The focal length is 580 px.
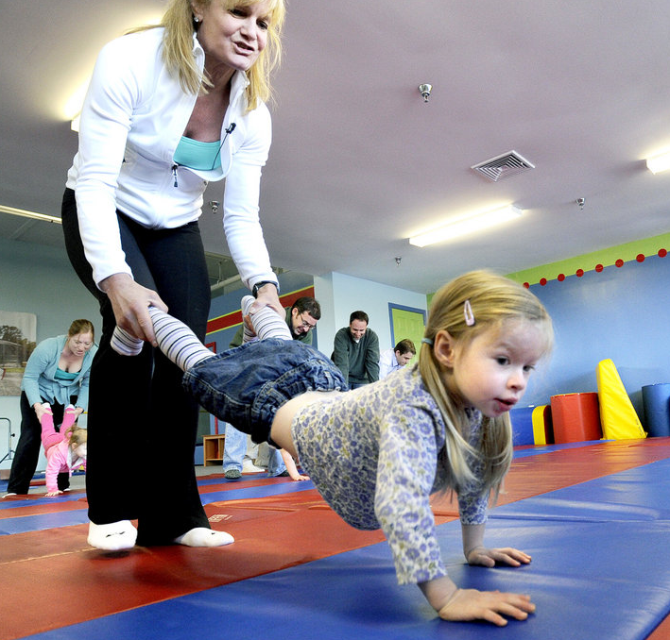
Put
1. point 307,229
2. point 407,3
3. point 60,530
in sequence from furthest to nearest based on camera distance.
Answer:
point 307,229
point 407,3
point 60,530

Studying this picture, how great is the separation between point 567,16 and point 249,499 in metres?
3.06

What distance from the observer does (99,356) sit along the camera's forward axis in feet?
4.24

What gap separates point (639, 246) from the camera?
23.6ft

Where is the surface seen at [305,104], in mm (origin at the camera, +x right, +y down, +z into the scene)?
(-196, -1437, 3872)

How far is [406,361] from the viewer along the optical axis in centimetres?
486

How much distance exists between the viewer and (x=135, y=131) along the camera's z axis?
1278mm

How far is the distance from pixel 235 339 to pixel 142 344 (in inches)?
106

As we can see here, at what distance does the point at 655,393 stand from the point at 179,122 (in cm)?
633

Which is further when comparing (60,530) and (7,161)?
(7,161)

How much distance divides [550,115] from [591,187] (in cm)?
152

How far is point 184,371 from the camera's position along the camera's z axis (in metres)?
1.13

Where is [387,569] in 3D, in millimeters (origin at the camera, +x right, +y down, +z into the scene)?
(89, 421, 973)

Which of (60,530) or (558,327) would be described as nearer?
(60,530)

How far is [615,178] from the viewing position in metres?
5.32

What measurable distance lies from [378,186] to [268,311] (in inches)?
158

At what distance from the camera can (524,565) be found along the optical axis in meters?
0.92

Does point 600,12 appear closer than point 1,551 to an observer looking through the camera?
No

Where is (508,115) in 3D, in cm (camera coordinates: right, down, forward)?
(124, -146, 417)

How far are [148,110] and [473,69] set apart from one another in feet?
9.50

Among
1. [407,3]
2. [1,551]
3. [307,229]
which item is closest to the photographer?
[1,551]

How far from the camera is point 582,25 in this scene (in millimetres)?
3325

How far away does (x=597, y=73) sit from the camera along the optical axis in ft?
12.3
